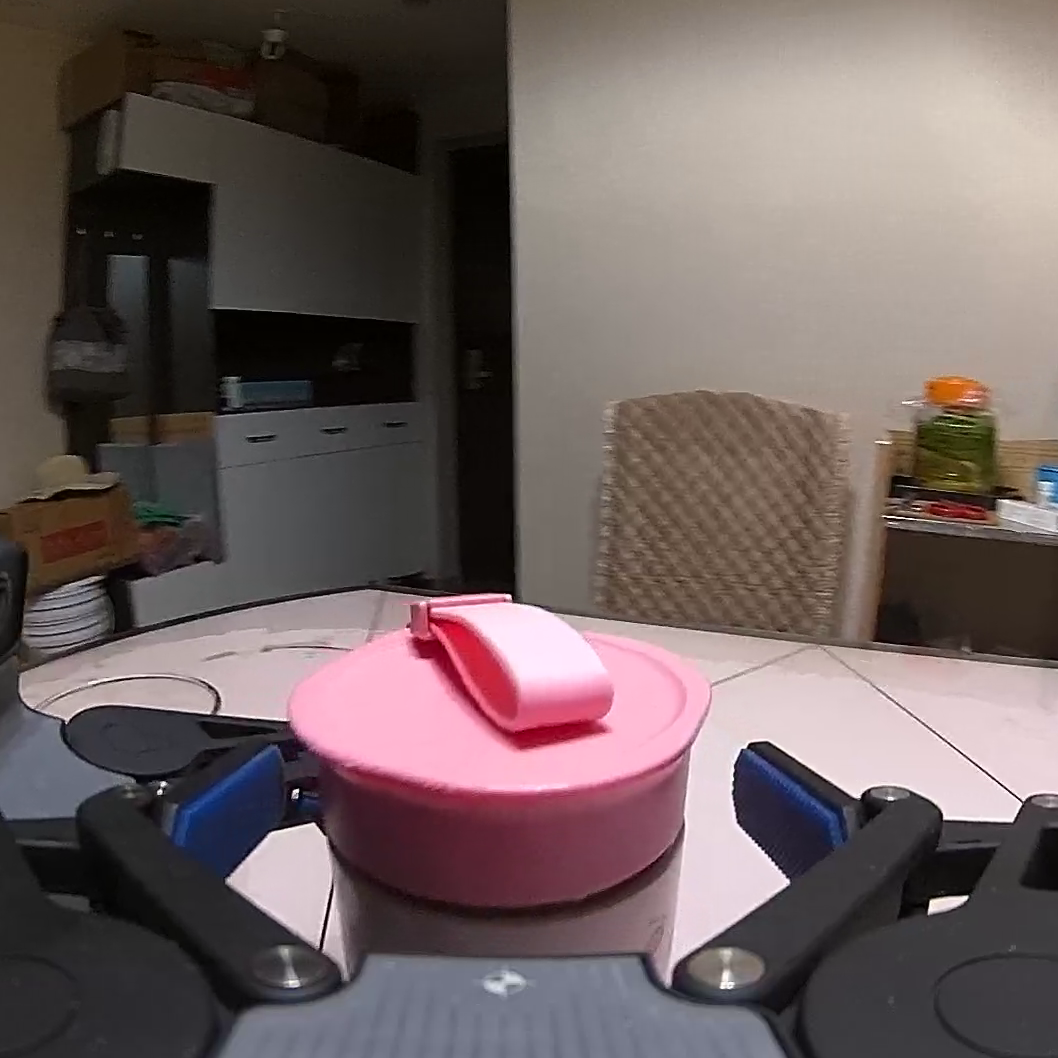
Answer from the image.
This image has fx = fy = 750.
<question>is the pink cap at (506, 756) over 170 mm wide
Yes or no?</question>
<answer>No.</answer>
